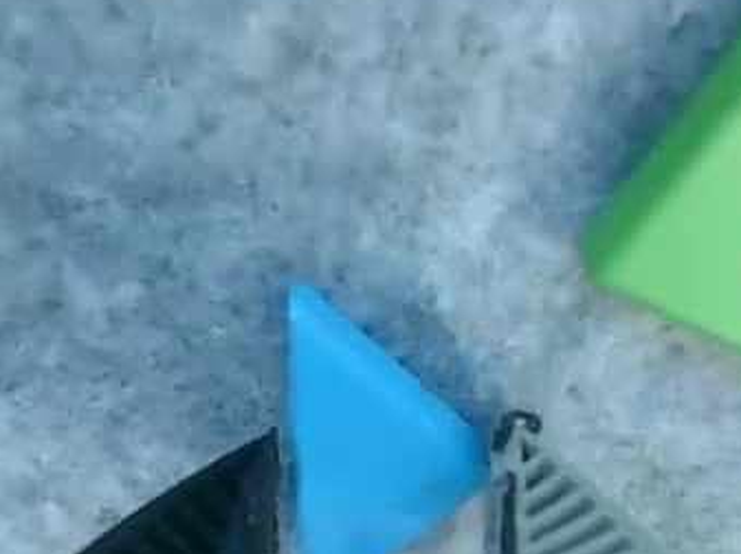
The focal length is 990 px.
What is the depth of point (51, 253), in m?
0.117
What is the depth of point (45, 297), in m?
0.120
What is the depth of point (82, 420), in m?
0.129
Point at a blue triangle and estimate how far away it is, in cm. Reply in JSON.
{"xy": [390, 462], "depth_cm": 12.0}
